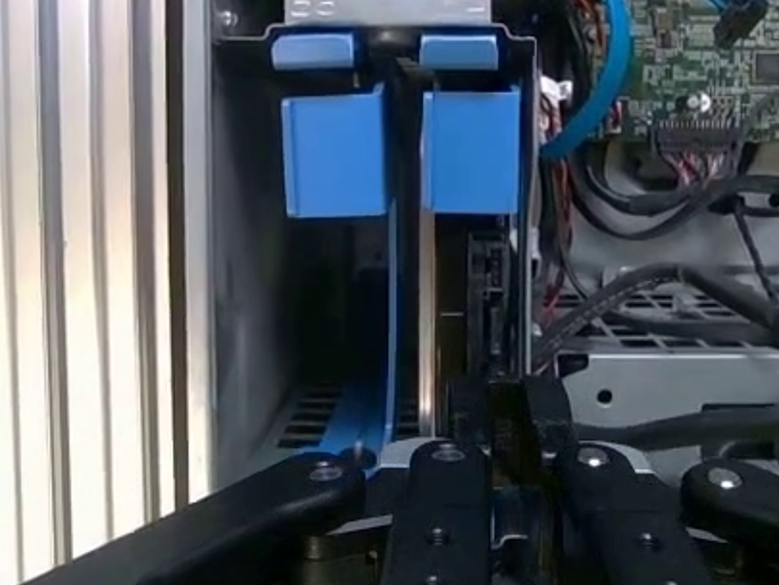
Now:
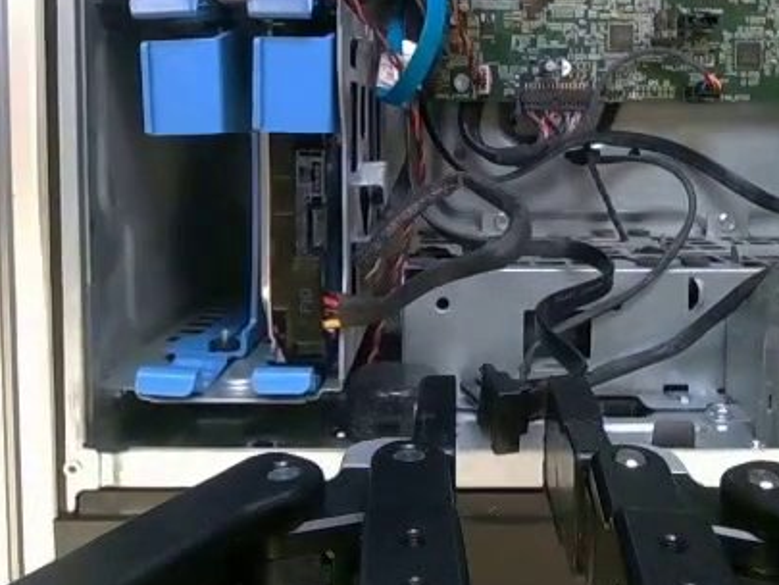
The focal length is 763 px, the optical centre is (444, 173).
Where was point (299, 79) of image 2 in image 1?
[480, 147]
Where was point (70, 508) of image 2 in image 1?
out of view
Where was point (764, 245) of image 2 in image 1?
out of view
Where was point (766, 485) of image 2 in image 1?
on the gripper
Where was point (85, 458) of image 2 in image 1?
out of view
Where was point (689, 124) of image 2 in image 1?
out of view
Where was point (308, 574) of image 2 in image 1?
on the gripper
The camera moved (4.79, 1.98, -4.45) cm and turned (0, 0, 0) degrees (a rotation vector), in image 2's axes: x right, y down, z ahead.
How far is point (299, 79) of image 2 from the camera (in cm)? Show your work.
Match in image 1: (480, 147)
Lens distortion: small
Corrected for the turn = (480, 147) rotated by (0, 0, 0) degrees = (480, 147)
Shift in x = 480 - 299 = 181 px
Pixels from centre = 480 - 444 = 36 px
Depth = (focal length × move right - pixels from centre × move ahead) / shift = (763 × 4.79 - 36 × (-4.45)) / 181 = (3654.77 - (-160.2)) / 181 = 3814.97 / 181 = 21.1 cm
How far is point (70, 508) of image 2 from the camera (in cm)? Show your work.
Match in image 1: out of view, so can't triangulate
Depth by eye ≈ 20.1 cm
